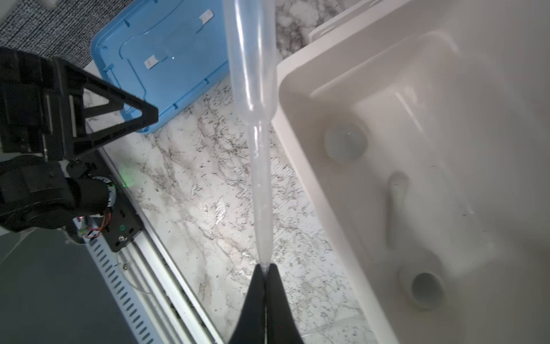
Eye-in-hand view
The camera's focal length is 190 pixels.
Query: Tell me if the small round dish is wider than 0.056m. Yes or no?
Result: yes
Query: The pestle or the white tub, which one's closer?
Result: white tub
